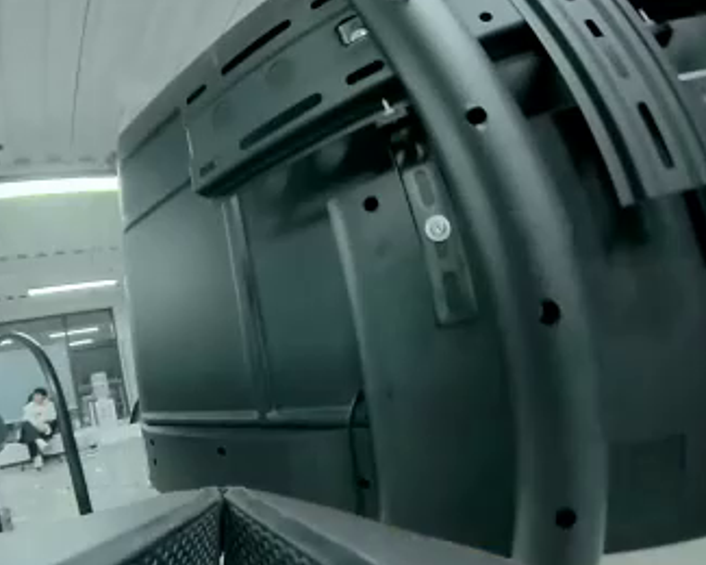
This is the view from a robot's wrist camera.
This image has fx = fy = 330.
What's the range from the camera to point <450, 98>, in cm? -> That's 16.8 cm.
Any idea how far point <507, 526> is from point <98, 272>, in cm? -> Around 466.0 cm.
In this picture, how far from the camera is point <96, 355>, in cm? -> Roughly 323.7 cm from the viewpoint.
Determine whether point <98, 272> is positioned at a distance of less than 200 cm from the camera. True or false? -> False
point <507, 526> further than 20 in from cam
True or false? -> False
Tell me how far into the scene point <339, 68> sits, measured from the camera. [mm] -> Estimated at 240 mm.
